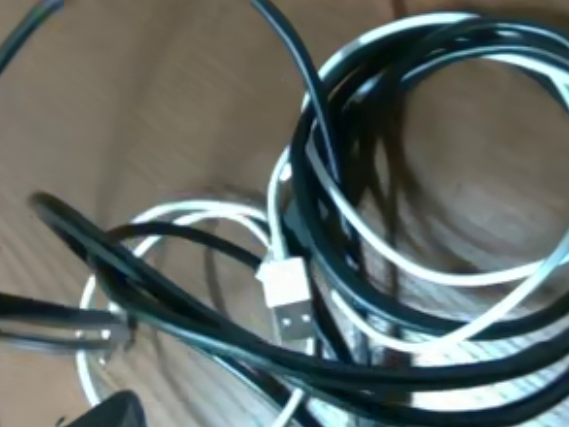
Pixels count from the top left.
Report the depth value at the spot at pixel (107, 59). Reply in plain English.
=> Looks like 281 mm.
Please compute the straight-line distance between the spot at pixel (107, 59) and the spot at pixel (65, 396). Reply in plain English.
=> About 147 mm.
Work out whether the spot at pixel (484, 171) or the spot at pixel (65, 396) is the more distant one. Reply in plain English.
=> The spot at pixel (65, 396) is farther.
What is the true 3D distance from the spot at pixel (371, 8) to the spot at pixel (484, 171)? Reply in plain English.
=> Straight line: 69 mm.
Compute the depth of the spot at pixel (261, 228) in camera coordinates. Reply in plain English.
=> That's 231 mm.
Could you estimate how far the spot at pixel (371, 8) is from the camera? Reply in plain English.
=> The camera is 211 mm from the spot at pixel (371, 8).
